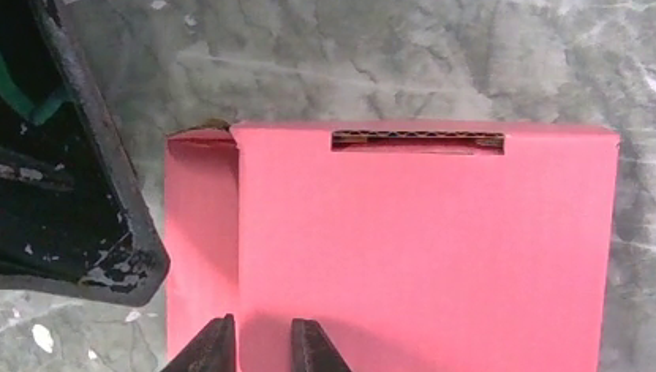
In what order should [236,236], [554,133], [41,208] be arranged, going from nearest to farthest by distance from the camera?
[41,208], [554,133], [236,236]

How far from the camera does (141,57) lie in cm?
17.6

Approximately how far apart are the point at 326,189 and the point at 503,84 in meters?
0.05

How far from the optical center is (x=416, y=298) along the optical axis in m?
0.15

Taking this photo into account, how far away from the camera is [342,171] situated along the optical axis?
0.479ft

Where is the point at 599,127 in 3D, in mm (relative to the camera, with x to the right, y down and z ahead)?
(63, -13, 164)

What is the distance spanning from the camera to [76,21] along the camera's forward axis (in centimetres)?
17.8

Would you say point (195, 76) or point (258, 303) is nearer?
point (258, 303)

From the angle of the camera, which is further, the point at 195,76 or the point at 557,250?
the point at 195,76

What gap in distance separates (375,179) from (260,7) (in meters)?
0.06

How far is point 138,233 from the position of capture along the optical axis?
0.439ft

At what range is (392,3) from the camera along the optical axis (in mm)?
167

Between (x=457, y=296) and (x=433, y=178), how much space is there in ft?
0.08

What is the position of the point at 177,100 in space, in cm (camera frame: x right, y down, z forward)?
(-3.9, -2.2, 17.6)

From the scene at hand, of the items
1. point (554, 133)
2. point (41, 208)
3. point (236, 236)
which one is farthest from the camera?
point (236, 236)

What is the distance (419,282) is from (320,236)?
2.3 centimetres

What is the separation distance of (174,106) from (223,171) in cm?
2.1

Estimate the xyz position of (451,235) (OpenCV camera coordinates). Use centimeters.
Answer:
(2.5, 1.0, 14.4)

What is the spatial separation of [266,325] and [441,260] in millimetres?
41

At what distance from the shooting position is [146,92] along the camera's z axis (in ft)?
0.58

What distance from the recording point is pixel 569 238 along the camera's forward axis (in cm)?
14.2

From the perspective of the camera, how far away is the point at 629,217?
16.5 centimetres
